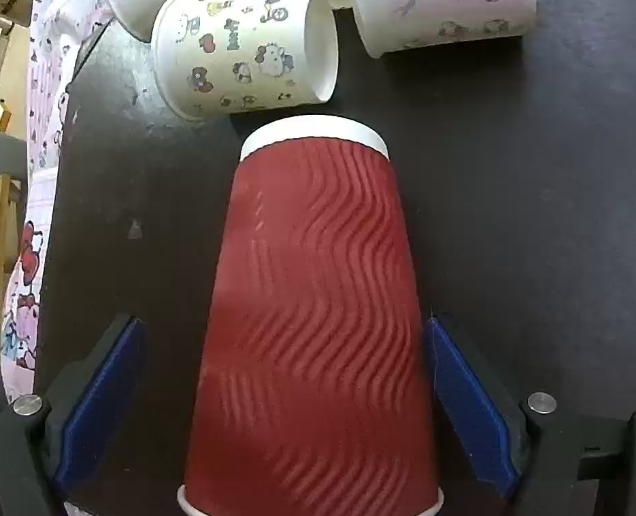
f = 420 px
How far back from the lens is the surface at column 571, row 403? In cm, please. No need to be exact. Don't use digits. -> Fourteen centimetres.
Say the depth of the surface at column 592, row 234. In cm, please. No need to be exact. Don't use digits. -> Fourteen centimetres.
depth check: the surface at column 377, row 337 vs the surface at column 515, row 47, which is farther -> The surface at column 515, row 47.
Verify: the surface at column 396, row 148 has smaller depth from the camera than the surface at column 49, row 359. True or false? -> True.
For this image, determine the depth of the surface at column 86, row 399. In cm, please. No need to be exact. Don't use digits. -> Eight centimetres.
